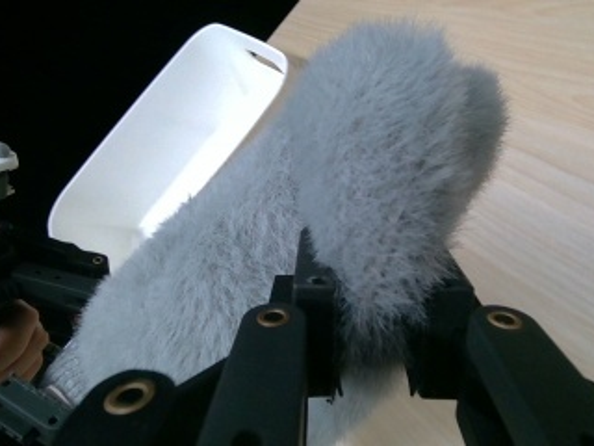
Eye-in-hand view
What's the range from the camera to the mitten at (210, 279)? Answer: 126 mm.
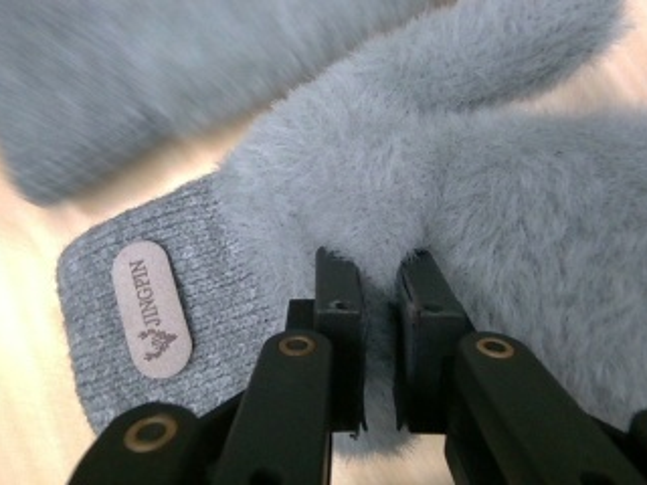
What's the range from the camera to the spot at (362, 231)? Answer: 94 mm.
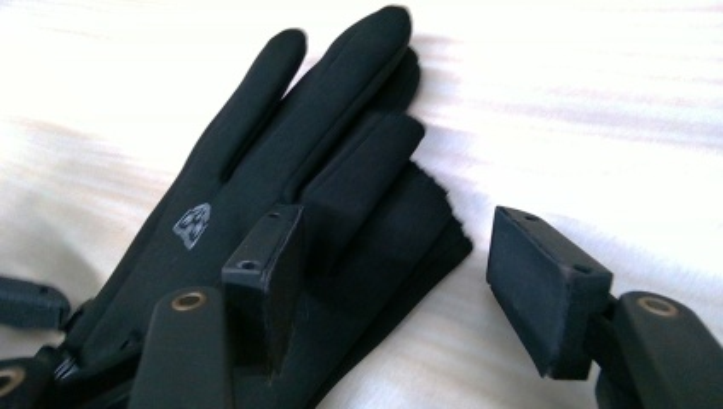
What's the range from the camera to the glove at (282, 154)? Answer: 126 mm.
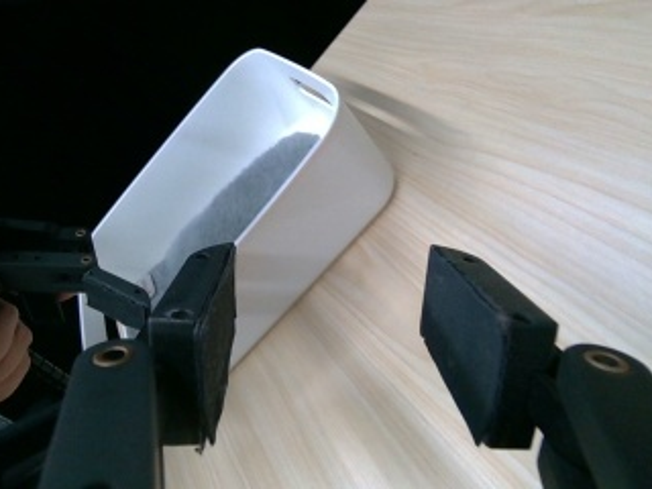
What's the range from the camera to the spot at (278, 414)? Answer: 319 mm.
